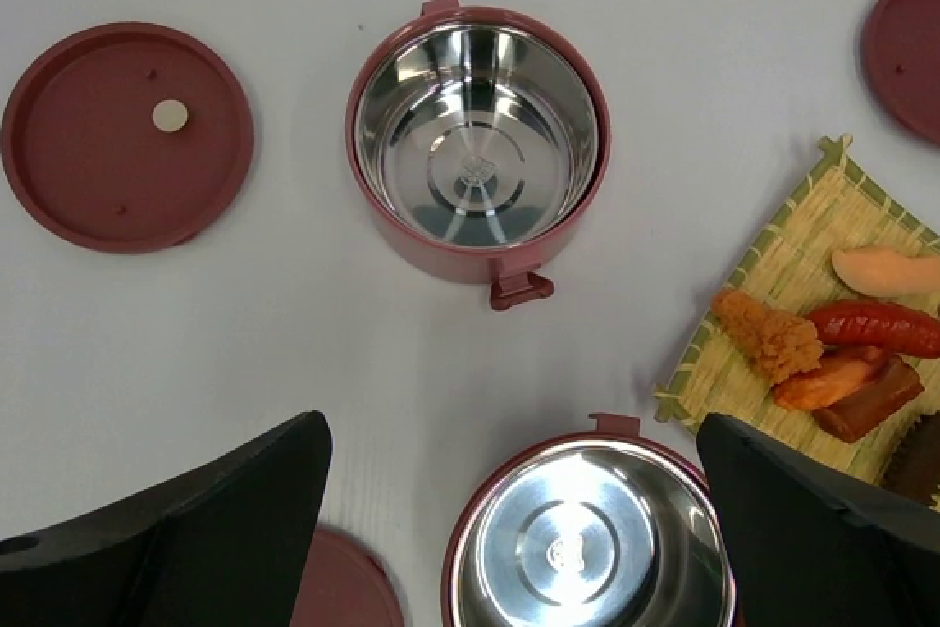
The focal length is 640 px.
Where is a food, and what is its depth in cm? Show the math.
Location: (778, 340)
Opposite edges: (737, 290), (805, 370)
Size in pixels = √((805 - 737)² + (370 - 290)²) = 105 px
Real size ≈ 6.1 cm
Distance = focal length × real size / size in pixels = 640 × 6.1 / 105 = 37.2 cm
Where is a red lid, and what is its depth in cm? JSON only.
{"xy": [110, 181], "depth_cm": 38.4}
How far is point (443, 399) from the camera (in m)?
0.387
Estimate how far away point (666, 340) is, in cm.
40.4
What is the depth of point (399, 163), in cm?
39.6
